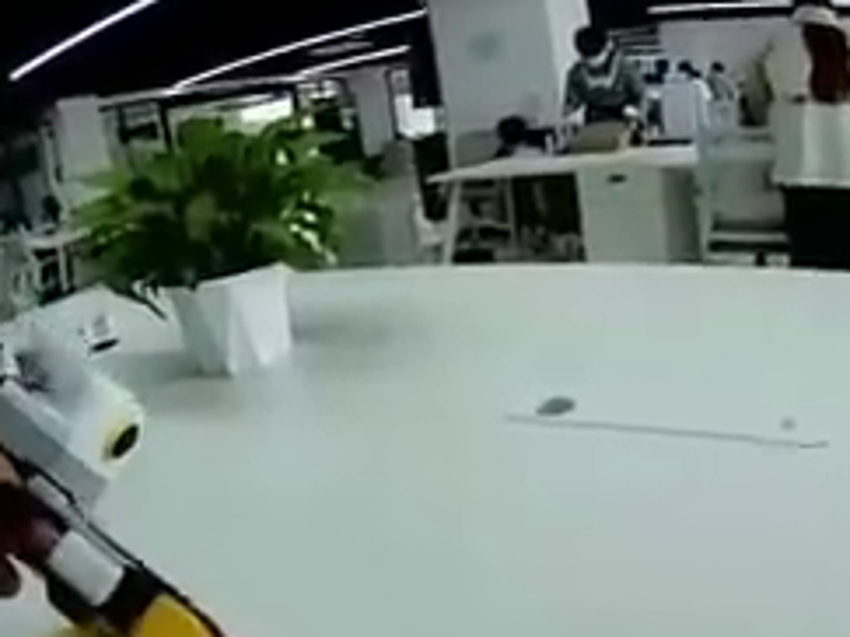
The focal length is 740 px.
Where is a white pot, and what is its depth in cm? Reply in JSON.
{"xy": [232, 323], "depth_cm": 88.3}
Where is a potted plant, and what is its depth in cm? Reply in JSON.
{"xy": [208, 222], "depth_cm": 78.1}
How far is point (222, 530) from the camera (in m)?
0.55
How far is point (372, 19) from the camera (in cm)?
548.6
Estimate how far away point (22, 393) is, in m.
0.32
